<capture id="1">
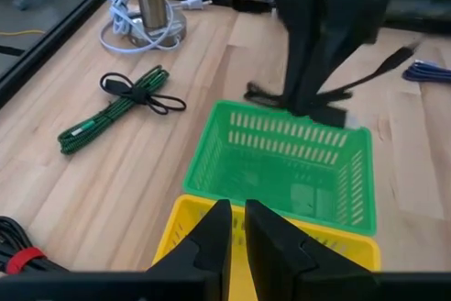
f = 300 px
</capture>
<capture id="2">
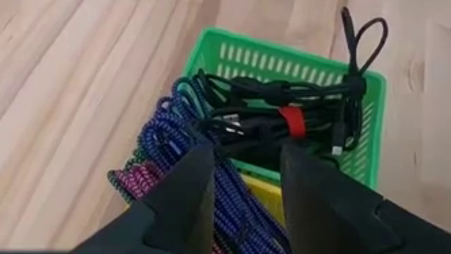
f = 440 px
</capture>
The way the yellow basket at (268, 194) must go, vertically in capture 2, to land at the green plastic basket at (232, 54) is up.
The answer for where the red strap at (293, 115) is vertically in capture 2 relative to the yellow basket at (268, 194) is up.
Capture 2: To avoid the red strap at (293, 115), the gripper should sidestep left.
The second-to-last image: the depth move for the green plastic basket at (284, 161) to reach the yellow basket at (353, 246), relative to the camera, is closer
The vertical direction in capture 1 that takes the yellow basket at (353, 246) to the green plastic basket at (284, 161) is up.
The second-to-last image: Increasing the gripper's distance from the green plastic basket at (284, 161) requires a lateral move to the left.
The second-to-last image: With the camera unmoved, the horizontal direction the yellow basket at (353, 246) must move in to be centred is left.
